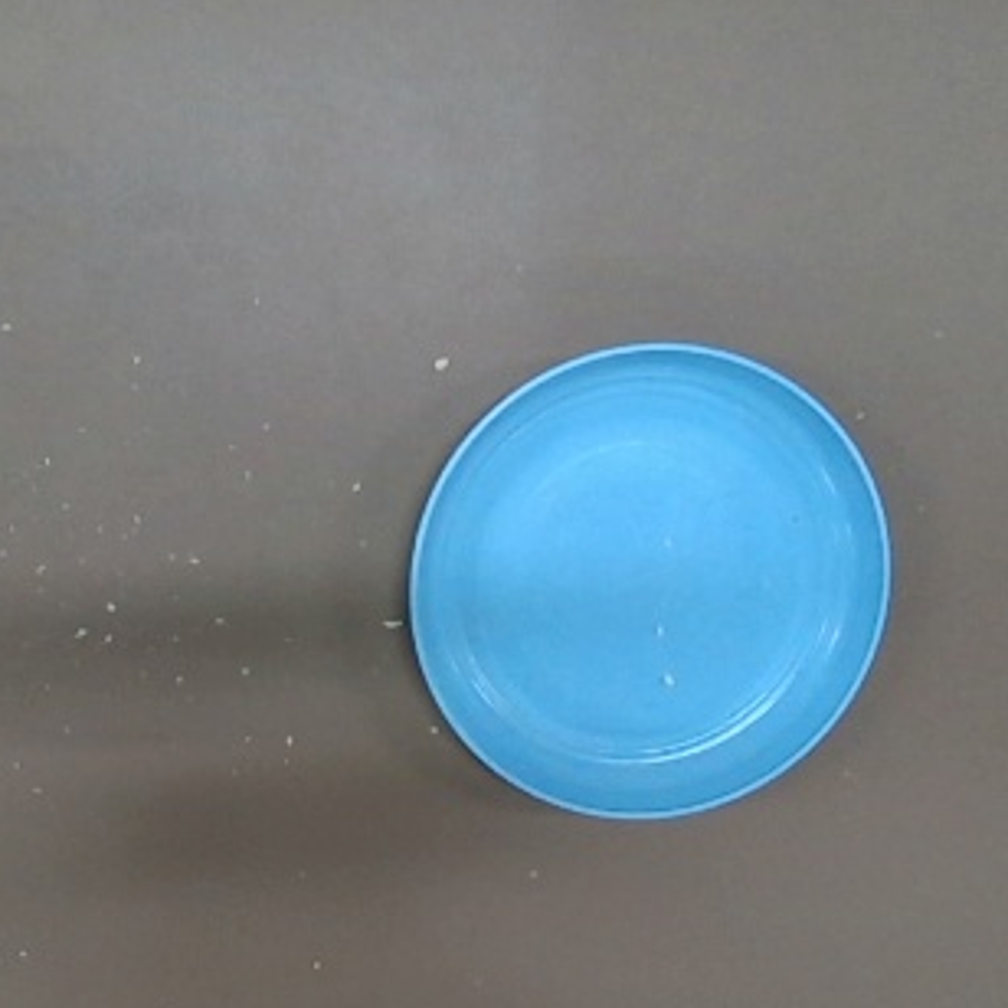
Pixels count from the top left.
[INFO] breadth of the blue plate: 0.20m
